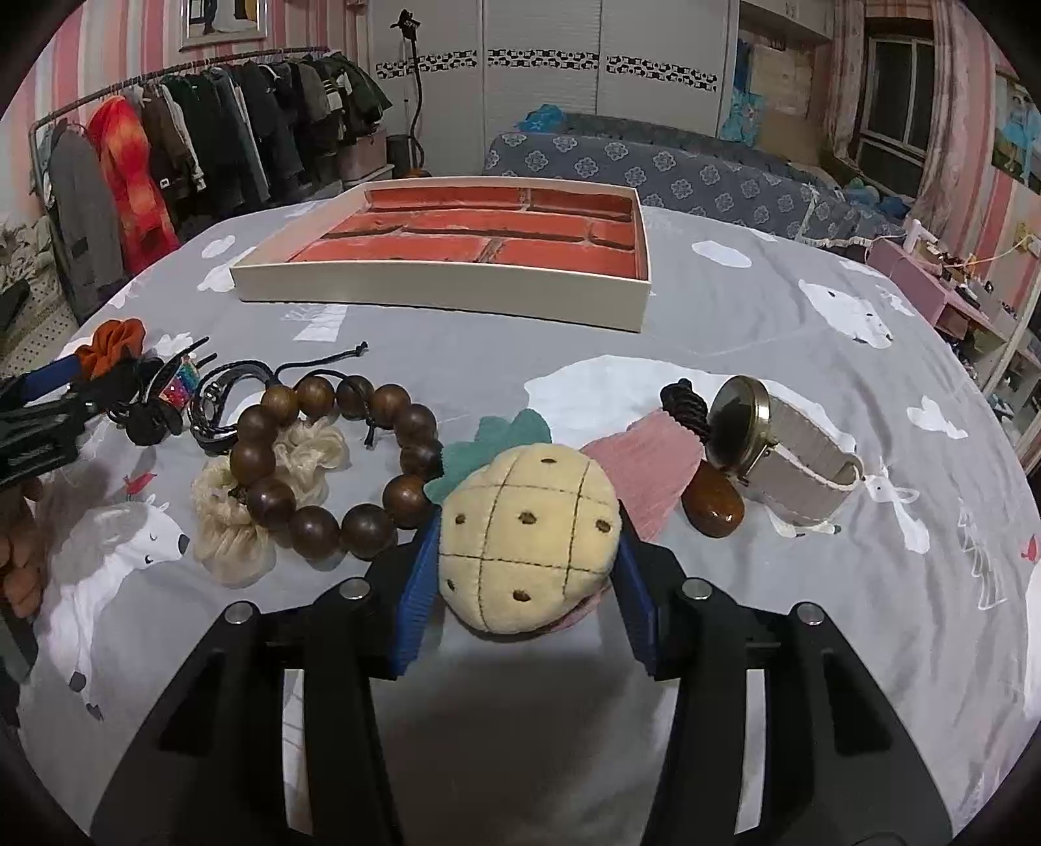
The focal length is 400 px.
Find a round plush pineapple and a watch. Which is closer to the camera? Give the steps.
Round plush pineapple: at (533, 524), depth ≈ 9.9 cm
Watch: at (764, 442), depth ≈ 13.4 cm
Compare the depths: 9.9 < 13.4
Closer: round plush pineapple
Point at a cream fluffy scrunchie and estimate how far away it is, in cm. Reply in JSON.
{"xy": [233, 547], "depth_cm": 11.7}
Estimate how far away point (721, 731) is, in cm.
3.8
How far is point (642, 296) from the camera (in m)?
0.21
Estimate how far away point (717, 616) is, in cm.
6.2
